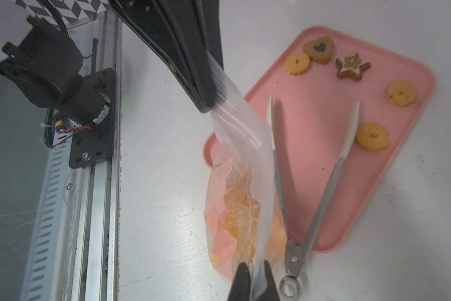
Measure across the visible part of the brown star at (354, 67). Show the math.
True size ≈ 5.4 cm
Opposite edges: (337, 74), (367, 62)
Size in the image = sqrt((367 - 337)^2 + (74 - 62)^2) = 32 px
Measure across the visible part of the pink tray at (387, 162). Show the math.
True size ≈ 22.1 cm
Opposite edges: (252, 87), (386, 168)
Size in the image = sqrt((386 - 252)^2 + (168 - 87)^2) = 157 px
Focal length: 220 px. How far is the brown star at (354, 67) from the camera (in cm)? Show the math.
Depth = focal length * true size / size in the image = 220 * 5.4 / 32 = 37.1 cm
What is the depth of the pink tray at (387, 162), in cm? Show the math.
Depth = focal length * true size / size in the image = 220 * 22.1 / 157 = 31.0 cm
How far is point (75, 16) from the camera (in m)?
0.539
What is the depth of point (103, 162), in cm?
35.9
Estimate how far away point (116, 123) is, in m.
0.392
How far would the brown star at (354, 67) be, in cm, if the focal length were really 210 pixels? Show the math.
Depth = focal length * true size / size in the image = 210 * 5.4 / 32 = 35.4 cm
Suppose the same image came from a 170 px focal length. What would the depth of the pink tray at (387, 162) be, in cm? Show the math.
Depth = focal length * true size / size in the image = 170 * 22.1 / 157 = 23.9 cm
